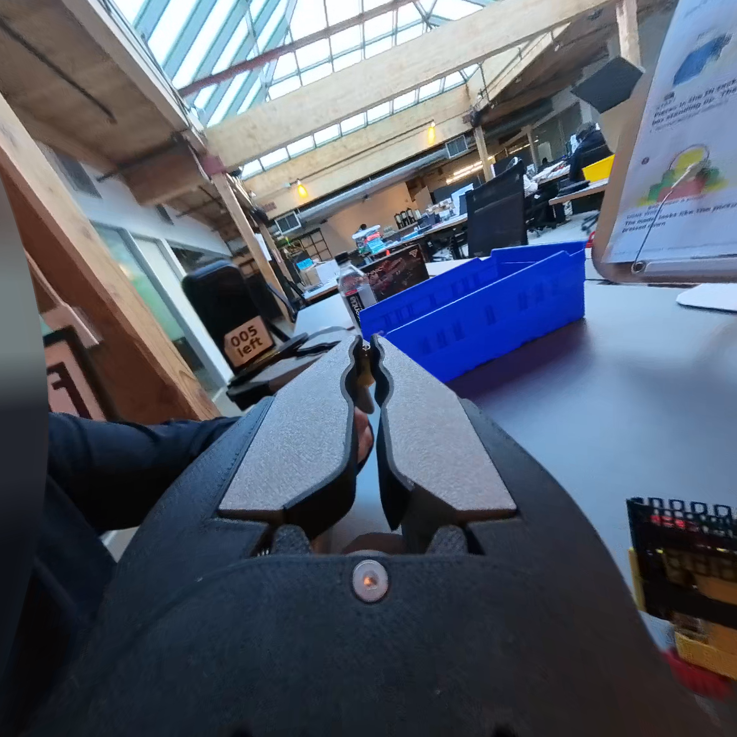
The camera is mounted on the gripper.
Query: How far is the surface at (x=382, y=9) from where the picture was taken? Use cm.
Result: That's 414.7 cm.
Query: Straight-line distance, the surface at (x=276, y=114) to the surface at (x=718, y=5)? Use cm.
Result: 553.8 cm or so.
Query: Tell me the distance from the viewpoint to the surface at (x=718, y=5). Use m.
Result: I'd say 0.274 m.
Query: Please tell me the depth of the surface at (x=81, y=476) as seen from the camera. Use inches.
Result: 12.8 in.
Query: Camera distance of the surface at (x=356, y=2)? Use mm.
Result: I'd say 4582 mm.
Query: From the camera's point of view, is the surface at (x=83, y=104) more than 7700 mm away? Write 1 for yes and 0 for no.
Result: 0
